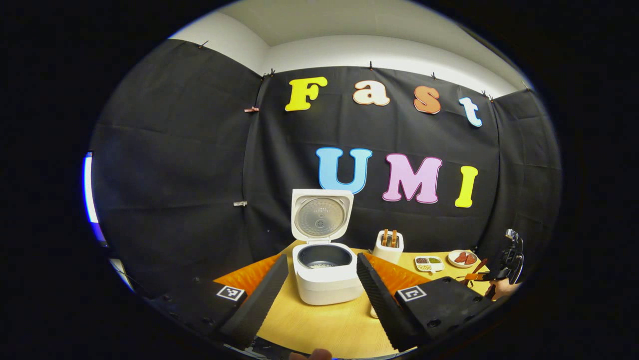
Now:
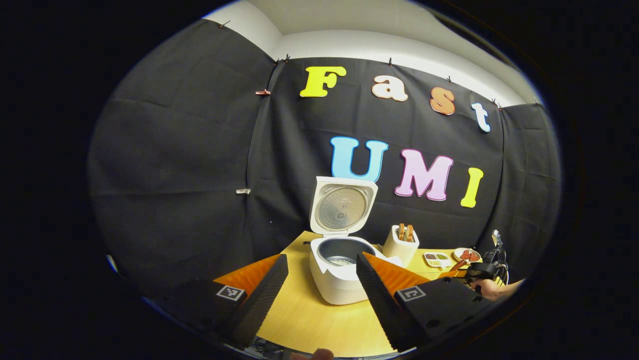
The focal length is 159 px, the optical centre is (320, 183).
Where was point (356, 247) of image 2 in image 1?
[336, 253]
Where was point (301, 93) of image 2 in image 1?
[286, 107]
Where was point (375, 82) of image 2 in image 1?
[356, 88]
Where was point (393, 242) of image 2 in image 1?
[377, 248]
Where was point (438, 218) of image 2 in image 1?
[430, 221]
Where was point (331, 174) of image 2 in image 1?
[318, 184]
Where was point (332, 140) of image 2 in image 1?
[317, 151]
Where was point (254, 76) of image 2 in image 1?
[242, 94]
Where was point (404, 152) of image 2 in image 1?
[389, 157]
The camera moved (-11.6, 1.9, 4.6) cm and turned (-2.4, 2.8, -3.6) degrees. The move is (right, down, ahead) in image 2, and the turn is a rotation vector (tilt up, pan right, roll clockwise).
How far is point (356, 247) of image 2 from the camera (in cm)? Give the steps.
In image 1: (336, 253)
Lens distortion: too large to triangulate
Depth ~ 55.5 cm
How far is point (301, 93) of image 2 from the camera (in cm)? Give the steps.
In image 1: (286, 107)
Lens distortion: too large to triangulate
Depth ~ 89.0 cm
